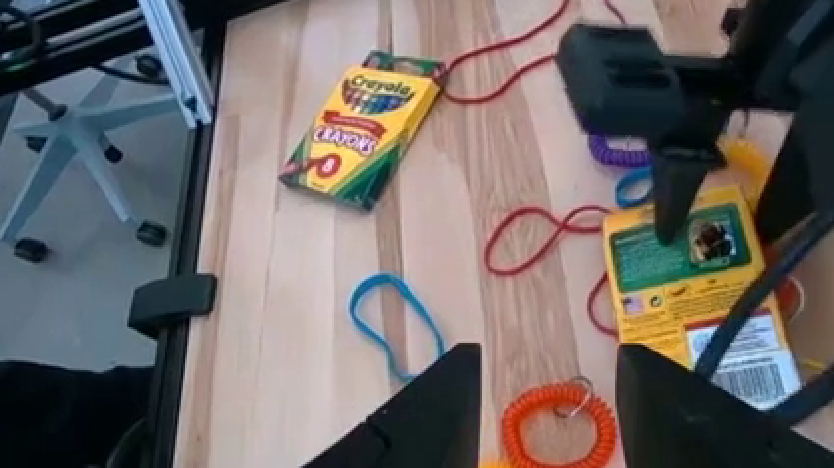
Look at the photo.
Distance-wise, which is closer to the fingertips: the yellow-green crayon box located at x=343, y=162 or the purple coil located at x=618, y=158? Answer in a sentence. The jaws are nearer to one of the yellow-green crayon box located at x=343, y=162 and the purple coil located at x=618, y=158, namely the purple coil.
